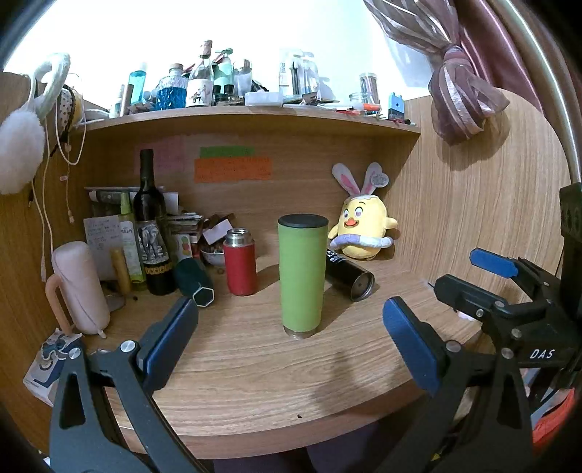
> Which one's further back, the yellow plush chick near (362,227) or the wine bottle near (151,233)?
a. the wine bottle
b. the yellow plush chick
b.
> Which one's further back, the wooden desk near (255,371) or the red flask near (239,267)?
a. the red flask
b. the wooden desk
a.
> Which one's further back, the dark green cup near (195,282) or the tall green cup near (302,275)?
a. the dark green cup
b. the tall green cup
a.
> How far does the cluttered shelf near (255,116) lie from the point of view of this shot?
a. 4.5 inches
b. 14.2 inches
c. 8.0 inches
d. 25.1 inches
b.
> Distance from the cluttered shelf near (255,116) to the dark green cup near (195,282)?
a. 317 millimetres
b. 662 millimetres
a.
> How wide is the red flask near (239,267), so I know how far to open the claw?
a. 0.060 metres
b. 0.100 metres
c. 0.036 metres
a.
